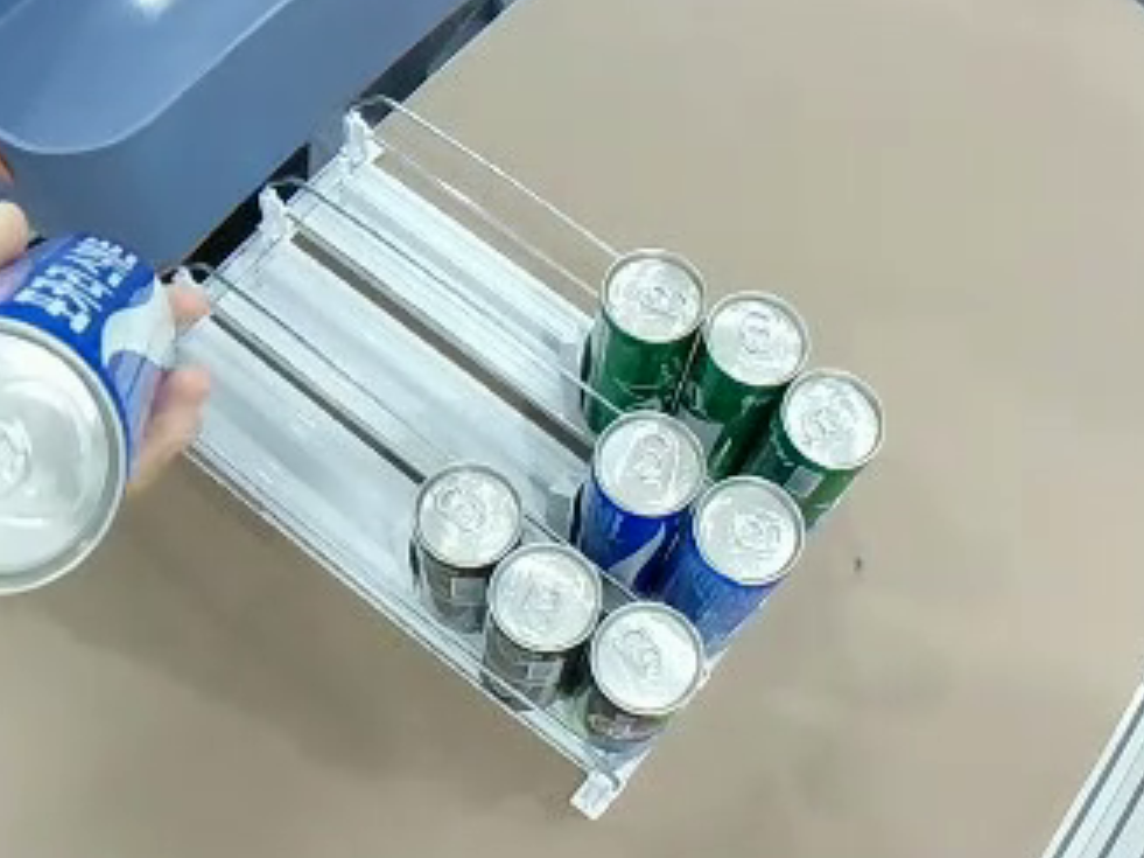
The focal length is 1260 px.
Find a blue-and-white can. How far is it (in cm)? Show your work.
Pixel: (645, 478)
Edges: (592, 466), (678, 521)
Span in the image = sqrt((678 - 592)^2 + (521 - 466)^2) = 102 px
Actual span: about 4.6 cm
Distance = focal length * actual span / span in the image = 1260 * 4.6 / 102 = 56.8 cm
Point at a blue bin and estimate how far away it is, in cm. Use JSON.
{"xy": [134, 12], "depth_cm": 55.6}
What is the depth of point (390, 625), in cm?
68.3
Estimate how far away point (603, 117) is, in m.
0.796
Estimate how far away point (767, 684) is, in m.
0.684
